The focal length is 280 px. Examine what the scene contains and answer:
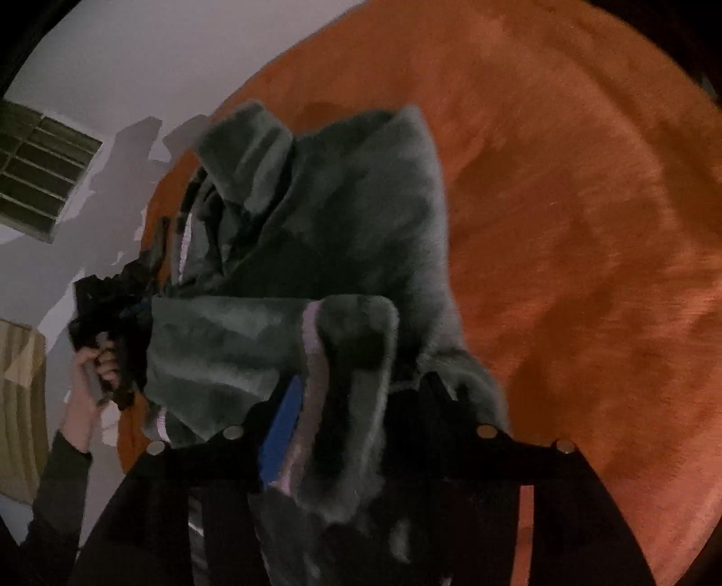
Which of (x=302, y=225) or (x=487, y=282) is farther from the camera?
(x=302, y=225)

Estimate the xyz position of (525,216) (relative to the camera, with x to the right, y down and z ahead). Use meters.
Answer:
(0.107, -0.056, 0.150)

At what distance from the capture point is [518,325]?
0.140 metres

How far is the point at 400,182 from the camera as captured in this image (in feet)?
0.581

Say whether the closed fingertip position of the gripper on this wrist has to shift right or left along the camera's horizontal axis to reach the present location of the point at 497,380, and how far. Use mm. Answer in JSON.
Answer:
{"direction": "right", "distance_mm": 77}

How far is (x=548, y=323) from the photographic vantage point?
5.13 inches

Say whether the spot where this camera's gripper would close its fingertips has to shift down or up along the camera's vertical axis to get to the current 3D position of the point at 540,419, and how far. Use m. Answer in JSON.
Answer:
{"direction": "down", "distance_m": 0.027}

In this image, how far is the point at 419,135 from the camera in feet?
0.581

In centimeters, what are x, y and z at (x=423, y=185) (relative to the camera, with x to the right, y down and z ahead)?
(4.2, -7.7, 16.8)

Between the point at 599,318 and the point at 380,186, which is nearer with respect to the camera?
the point at 599,318

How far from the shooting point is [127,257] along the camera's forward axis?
0.822 meters

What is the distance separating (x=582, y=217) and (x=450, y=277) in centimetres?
10.1

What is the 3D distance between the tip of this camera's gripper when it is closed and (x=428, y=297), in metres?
0.058

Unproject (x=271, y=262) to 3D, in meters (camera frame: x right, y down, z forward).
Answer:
(-0.078, -0.037, 0.237)

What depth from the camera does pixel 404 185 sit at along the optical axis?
17.5 centimetres

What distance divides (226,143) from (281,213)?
0.105 metres

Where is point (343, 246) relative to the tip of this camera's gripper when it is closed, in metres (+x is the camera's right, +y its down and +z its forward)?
(-0.013, -0.077, 0.066)

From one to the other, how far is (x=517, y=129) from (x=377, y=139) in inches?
4.58

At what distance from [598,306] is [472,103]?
20.1 cm

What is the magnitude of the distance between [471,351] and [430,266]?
0.056 meters

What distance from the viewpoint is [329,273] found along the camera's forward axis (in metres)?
0.197

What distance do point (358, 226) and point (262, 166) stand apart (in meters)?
0.148

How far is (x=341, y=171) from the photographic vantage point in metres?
0.214

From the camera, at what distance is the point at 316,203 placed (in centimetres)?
22.3
